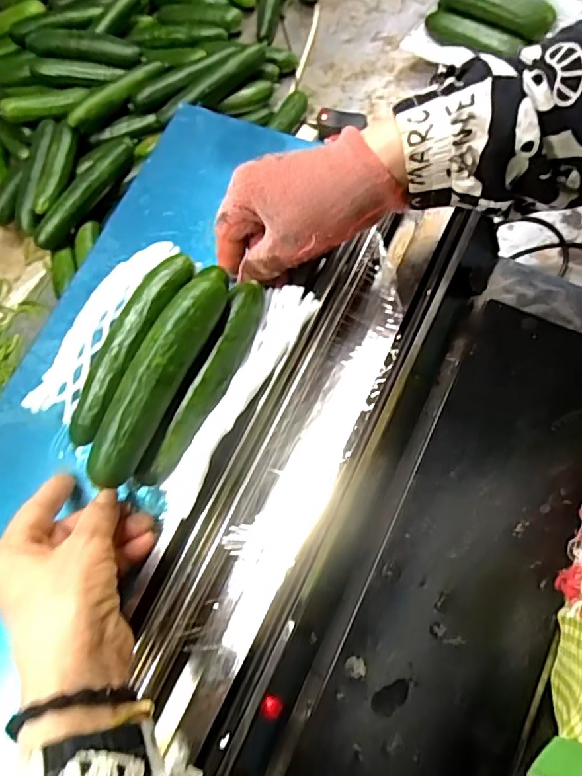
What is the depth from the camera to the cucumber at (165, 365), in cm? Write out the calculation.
Edges: (218, 266), (95, 486)
Physical size across the view ~ 15.3 cm
Size in pixels = sqrt((218 - 95)**2 + (486 - 266)**2) = 252 px
Focal length ~ 520 px
Depth = focal length * physical size / size in pixels = 520 * 15.3 / 252 = 31.6 cm
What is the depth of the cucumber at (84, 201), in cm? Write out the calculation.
Edges: (131, 142), (37, 246)
Physical size across the view ~ 16.2 cm
Size in pixels = sqrt((131 - 37)**2 + (246 - 142)**2) = 140 px
Depth = focal length * physical size / size in pixels = 520 * 16.2 / 140 = 60.2 cm
